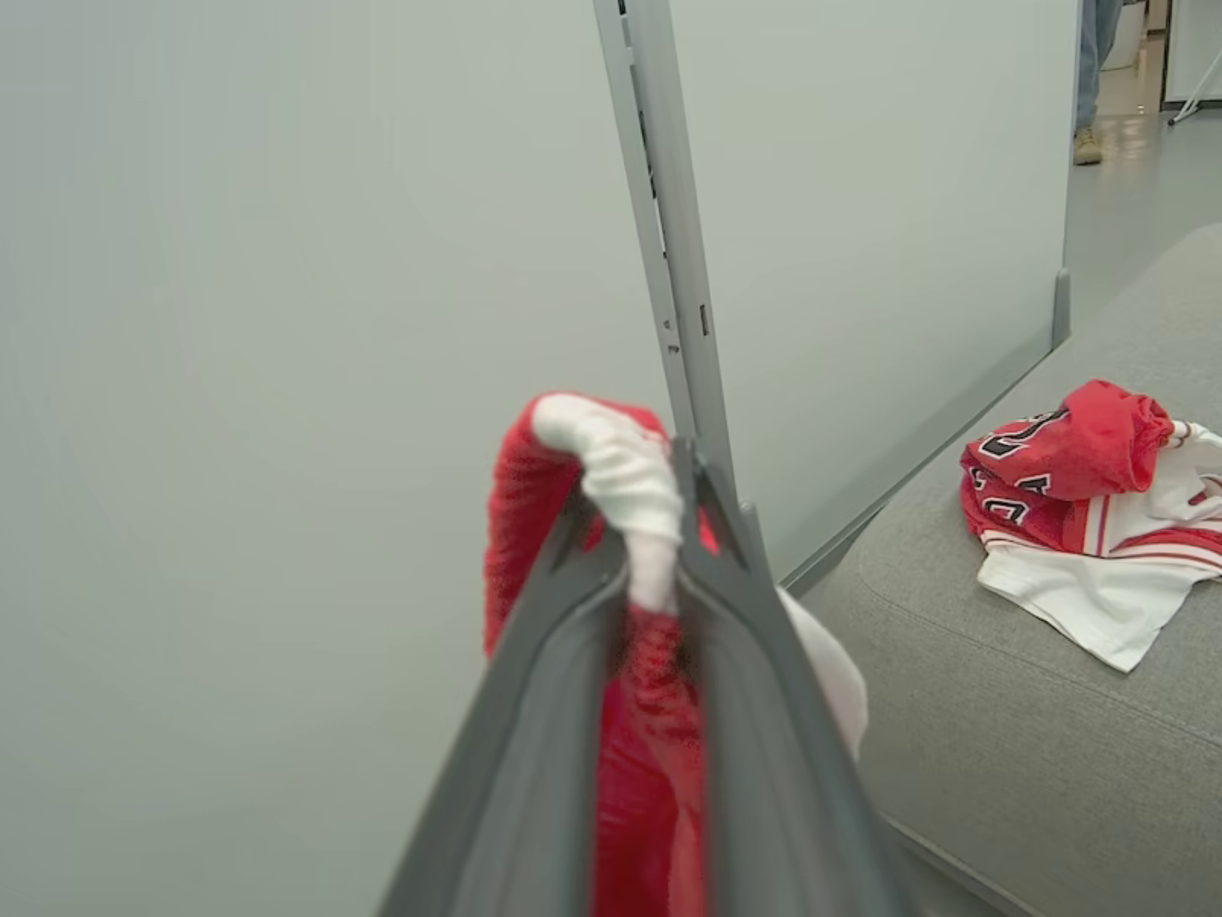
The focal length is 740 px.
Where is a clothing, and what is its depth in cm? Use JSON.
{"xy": [1102, 507], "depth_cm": 53.8}
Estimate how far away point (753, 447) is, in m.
0.918
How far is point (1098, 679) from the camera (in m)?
0.491
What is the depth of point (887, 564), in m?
0.630
